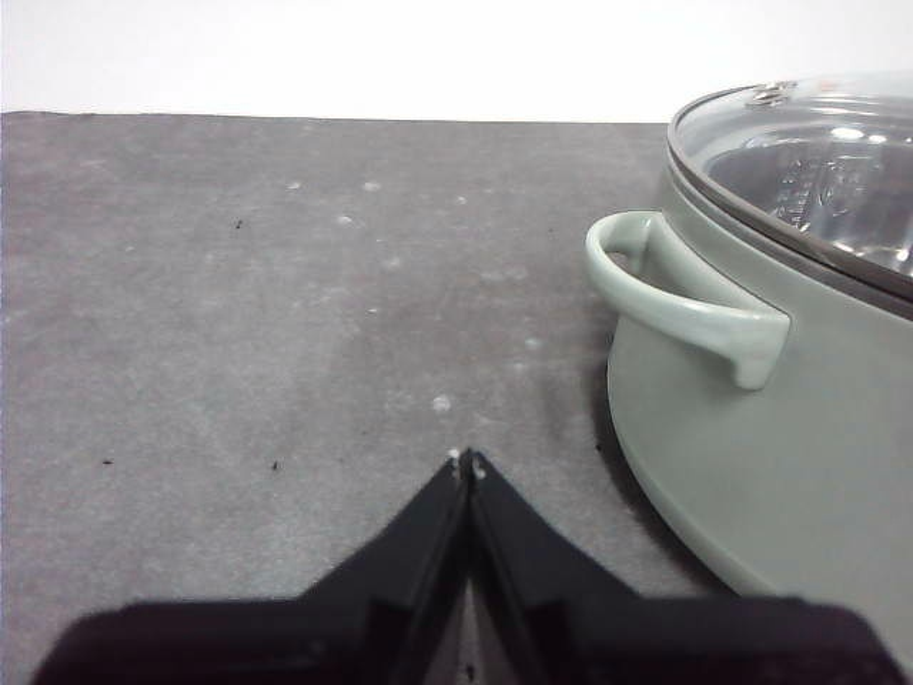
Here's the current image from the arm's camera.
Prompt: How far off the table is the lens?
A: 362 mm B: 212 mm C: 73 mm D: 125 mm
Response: B

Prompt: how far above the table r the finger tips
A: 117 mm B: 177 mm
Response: A

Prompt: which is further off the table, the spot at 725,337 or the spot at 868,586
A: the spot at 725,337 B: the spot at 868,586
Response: A

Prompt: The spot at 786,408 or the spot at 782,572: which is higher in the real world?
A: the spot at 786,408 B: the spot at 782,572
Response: A

